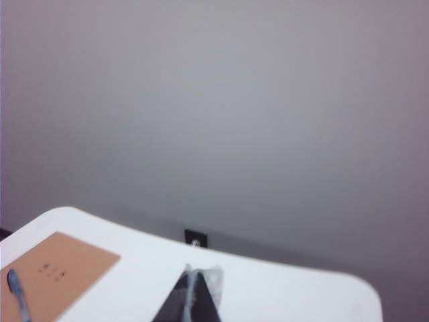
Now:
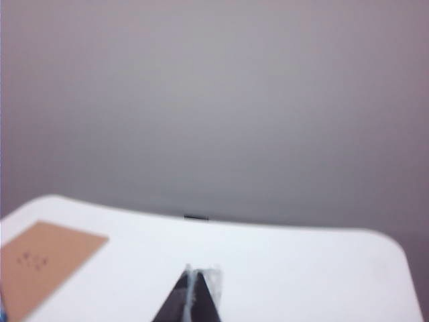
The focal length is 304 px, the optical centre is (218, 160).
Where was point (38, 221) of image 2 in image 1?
[56, 233]
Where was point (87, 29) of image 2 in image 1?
[114, 53]
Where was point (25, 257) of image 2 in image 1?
[46, 268]
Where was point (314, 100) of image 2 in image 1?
[316, 142]
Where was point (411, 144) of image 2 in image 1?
[400, 193]
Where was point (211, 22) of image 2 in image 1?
[229, 62]
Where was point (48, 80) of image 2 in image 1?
[71, 92]
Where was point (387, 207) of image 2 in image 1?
[373, 246]
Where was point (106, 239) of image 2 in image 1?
[118, 257]
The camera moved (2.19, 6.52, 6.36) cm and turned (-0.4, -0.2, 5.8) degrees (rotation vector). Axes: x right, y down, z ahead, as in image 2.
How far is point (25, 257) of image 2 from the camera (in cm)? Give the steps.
Same point in image 1: (46, 268)
Lens distortion: small
Without the rotation = (46, 268) rotated by (0.4, 0.2, -5.8) degrees = (59, 282)
Disparity in x = 59 - 25 = 34 px
Pixels from centre = 59 - 218 = -159 px
Depth = (focal length * move right - pixels from centre * move ahead) / disparity = (304 * 2.19 - (-159) * 6.36) / 34 = (665.76 - (-1011.24)) / 34 = 1677 / 34 = 49.3 cm
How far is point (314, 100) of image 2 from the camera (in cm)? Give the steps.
Same point in image 1: (316, 142)
Lens distortion: small
Without the rotation = (316, 142) rotated by (0.4, 0.2, -5.8) degrees = (315, 130)
Disparity in y = 130 - 100 = 30 px
Pixels from centre = 130 - 160 = -30 px
Depth = (focal length * move down - pixels from centre * move ahead) / disparity = (304 * 6.52 - (-30) * 6.36) / 30 = (1982.08 - (-190.8)) / 30 = 2172.88 / 30 = 72.4 cm
